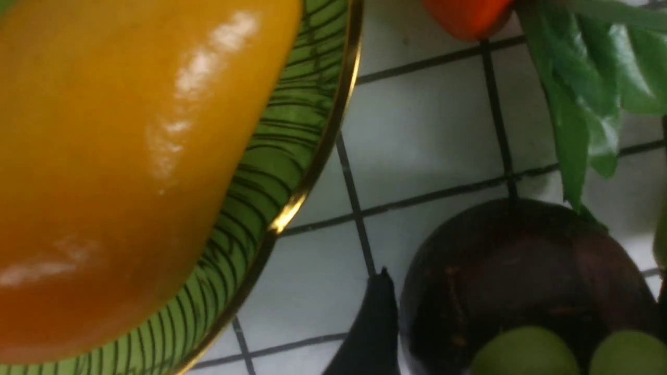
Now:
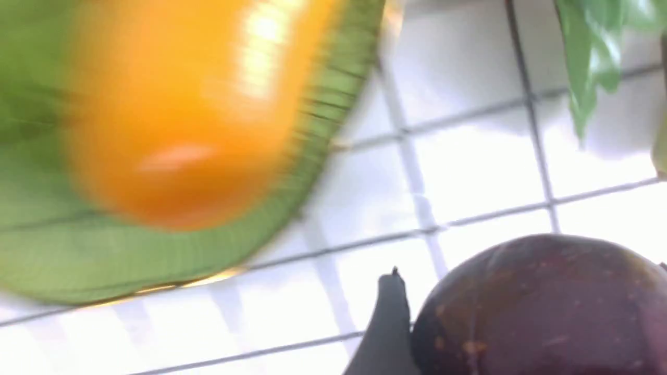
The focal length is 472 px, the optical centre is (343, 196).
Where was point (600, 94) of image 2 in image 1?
[590, 173]
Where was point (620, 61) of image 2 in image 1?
[619, 136]
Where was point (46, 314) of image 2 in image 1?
out of view
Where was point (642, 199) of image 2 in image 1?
hidden
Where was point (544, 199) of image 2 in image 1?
hidden
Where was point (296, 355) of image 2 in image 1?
out of view
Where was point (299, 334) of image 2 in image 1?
out of view
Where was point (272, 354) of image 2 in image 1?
out of view
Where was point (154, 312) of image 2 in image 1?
out of view
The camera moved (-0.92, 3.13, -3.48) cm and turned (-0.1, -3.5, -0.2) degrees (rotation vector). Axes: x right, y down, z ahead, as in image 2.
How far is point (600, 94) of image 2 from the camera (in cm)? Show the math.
In image 1: (590, 173)
Lens distortion: small
Without the rotation = (590, 173) rotated by (0.1, 3.5, 0.2) degrees = (628, 172)
Shift in y = 172 - 94 = 78 px
Pixels from centre = 172 - 196 = -24 px
Depth = (focal length * move down - pixels from centre * move ahead) / shift = (472 * 3.13 - (-24) * (-3.48)) / 78 = (1477.36 - 83.52) / 78 = 1393.84 / 78 = 17.9 cm
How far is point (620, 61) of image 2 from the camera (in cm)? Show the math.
In image 1: (619, 136)
Lens distortion: small
Without the rotation = (619, 136) rotated by (0.1, 3.5, 0.2) degrees = (659, 134)
Shift in y = 134 - 61 = 73 px
Pixels from centre = 134 - 196 = -62 px
Depth = (focal length * move down - pixels from centre * move ahead) / shift = (472 * 3.13 - (-62) * (-3.48)) / 73 = (1477.36 - 215.76) / 73 = 1261.6 / 73 = 17.3 cm
